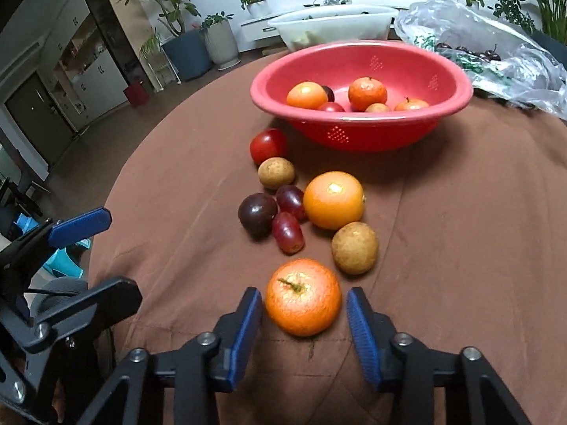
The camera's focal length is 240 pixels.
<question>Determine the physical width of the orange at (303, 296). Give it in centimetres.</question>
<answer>Roughly 3.7 cm.</answer>
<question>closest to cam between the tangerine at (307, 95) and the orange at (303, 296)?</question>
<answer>The orange.</answer>
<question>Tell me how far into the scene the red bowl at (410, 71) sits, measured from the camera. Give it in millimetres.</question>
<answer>Roughly 199 mm.</answer>
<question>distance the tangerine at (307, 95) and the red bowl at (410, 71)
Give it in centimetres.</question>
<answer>Roughly 12.3 cm.</answer>
